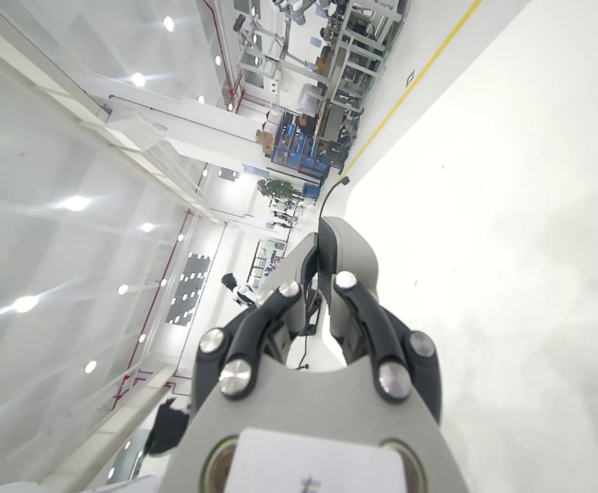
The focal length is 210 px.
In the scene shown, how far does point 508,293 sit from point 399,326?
0.705ft

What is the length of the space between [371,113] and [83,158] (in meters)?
5.737

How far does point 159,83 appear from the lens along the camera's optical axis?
189.72 inches

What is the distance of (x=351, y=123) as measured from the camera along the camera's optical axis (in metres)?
3.852

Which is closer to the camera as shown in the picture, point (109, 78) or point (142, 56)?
point (109, 78)

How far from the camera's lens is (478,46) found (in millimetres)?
1344

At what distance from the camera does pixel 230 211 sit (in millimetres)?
7269

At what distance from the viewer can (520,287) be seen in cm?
20.5

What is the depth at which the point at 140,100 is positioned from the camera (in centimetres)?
430.4

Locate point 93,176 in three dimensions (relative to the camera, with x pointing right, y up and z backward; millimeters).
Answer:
(-4833, 1168, -4501)

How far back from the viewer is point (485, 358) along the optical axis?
0.710 ft

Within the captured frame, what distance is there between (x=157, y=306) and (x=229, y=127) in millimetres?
5943

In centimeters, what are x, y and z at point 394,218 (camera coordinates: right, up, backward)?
(17.5, 2.8, -46.9)

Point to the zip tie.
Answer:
(344, 181)

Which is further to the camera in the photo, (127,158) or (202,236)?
(202,236)

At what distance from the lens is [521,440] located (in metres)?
0.172

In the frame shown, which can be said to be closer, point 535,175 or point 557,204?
point 557,204

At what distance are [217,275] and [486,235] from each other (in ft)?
25.724
